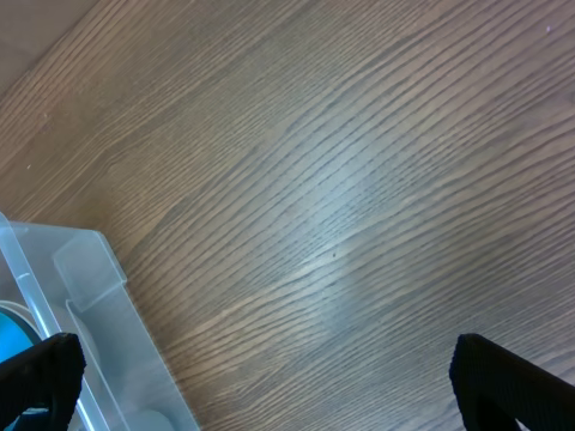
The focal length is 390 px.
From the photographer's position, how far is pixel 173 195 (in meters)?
0.404

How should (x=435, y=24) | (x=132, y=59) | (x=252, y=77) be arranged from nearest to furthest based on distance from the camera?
(x=435, y=24) < (x=252, y=77) < (x=132, y=59)

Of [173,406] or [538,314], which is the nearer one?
[538,314]

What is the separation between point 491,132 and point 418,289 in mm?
147

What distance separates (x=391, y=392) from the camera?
0.353 meters

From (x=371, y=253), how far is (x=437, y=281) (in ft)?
0.197

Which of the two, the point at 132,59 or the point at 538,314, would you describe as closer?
the point at 538,314

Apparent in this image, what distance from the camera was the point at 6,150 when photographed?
0.458 meters

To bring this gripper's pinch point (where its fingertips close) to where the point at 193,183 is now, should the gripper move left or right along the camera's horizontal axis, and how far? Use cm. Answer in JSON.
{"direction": "left", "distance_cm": 9.1}

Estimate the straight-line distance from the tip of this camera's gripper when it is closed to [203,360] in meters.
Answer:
0.330

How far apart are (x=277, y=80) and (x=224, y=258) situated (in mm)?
183

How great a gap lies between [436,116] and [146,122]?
0.954 feet

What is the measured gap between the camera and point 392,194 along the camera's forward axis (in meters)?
0.354

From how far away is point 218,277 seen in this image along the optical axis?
391mm

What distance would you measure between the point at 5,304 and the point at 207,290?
0.606 feet

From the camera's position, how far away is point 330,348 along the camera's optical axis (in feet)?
1.198

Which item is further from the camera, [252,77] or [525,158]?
[252,77]

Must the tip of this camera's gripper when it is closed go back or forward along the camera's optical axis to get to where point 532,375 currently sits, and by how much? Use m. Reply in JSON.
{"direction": "back", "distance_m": 0.023}

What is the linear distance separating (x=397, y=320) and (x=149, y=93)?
340mm

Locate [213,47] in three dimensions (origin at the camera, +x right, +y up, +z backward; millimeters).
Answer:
(-77, 174, -396)

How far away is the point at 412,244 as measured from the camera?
35.0 centimetres

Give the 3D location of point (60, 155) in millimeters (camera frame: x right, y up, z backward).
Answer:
(-268, 71, -439)

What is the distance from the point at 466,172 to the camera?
0.341 metres

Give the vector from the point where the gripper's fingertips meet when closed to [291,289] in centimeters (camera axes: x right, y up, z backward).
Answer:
(1.0, -3.6, -27.9)

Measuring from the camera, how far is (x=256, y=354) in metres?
0.381

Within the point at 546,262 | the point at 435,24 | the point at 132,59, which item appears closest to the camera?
the point at 546,262

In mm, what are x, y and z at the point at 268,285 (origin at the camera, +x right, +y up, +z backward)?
(-19, -68, -379)
